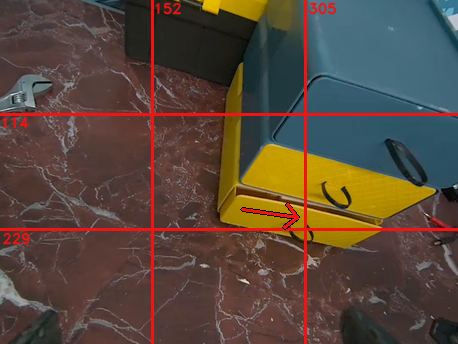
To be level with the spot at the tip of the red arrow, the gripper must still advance 206 millimeters.
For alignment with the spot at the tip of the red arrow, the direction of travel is right.
